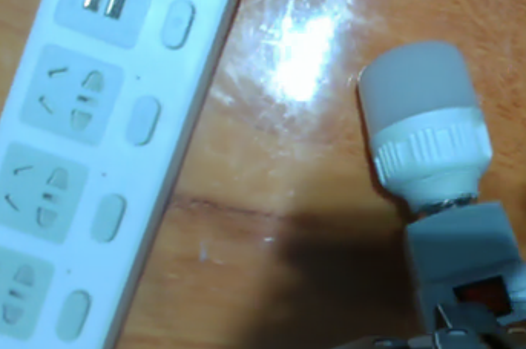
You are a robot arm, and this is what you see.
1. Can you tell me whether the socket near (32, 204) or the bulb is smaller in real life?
socket
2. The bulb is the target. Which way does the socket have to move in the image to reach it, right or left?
right
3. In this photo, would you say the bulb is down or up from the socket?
up
